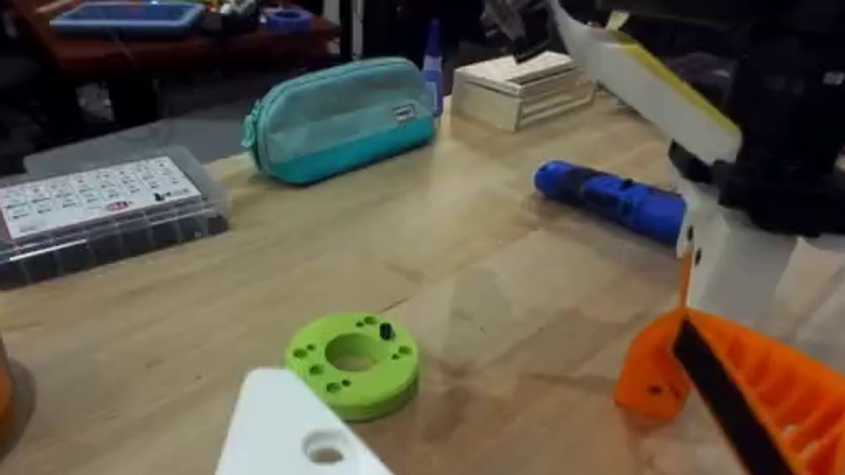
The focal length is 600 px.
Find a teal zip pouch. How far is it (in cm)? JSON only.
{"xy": [344, 116], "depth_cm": 64.2}
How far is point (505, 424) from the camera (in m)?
0.38
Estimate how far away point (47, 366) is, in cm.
40.0
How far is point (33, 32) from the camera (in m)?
1.42
